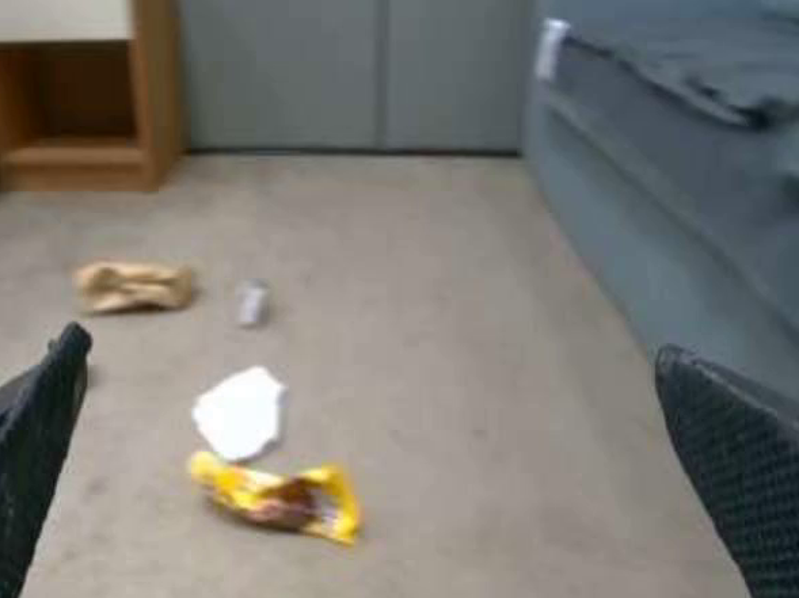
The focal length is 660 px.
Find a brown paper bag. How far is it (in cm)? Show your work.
Pixel: (134, 288)
Edge pixels: (75, 287), (194, 287)
Size in pixels = 194 - 75 = 119 px
Physical size ≈ 19.3 cm
Depth = focal length × physical size / size in pixels = 660 × 19.3 / 119 = 107.0 cm
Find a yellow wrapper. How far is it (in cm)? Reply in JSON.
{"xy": [276, 499], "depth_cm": 70.2}
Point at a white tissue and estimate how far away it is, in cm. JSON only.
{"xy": [240, 411], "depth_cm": 86.0}
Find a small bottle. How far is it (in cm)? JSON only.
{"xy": [251, 303], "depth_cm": 106.0}
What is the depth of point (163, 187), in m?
1.60
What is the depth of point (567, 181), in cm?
133.0
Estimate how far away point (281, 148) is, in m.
1.81
